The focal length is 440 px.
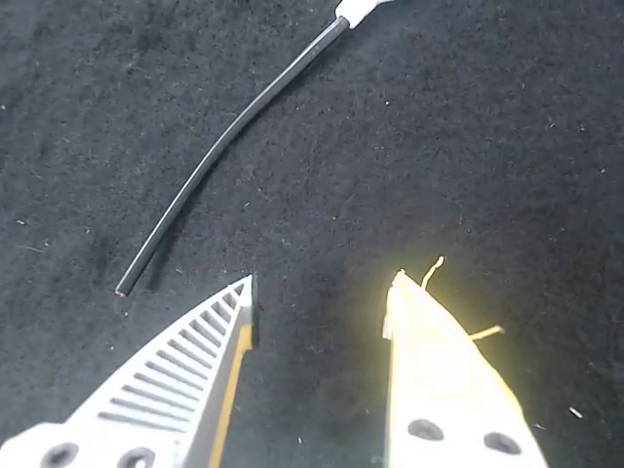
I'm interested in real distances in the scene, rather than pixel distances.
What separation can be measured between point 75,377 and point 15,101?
10.9 cm

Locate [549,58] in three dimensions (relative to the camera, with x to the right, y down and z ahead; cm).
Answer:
(9.7, -6.6, 17.3)

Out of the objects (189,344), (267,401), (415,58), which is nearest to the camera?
(189,344)

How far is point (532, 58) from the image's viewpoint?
173mm

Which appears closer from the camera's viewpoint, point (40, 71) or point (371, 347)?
point (371, 347)

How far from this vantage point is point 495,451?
71 mm

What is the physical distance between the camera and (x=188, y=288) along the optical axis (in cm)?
15.9

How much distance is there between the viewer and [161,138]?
0.170 metres

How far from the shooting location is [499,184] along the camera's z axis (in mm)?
163

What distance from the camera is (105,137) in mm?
171

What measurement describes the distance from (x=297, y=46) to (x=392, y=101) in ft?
0.142

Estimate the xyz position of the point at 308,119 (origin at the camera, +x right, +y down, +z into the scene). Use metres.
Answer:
(0.003, -0.042, 0.170)

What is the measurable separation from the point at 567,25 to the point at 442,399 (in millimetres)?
167

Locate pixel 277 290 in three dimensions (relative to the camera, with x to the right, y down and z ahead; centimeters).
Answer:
(-0.8, 2.2, 15.7)

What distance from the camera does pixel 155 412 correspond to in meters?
0.081

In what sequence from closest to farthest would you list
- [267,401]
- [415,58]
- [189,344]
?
[189,344] < [267,401] < [415,58]

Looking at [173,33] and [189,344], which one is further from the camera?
[173,33]

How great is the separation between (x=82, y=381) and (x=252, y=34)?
0.469 feet

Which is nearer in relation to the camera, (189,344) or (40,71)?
(189,344)

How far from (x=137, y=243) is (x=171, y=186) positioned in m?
0.024

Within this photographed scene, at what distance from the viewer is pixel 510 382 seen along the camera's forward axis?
150mm

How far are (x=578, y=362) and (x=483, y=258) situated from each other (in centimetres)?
4.6

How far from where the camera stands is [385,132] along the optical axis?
16.8 cm
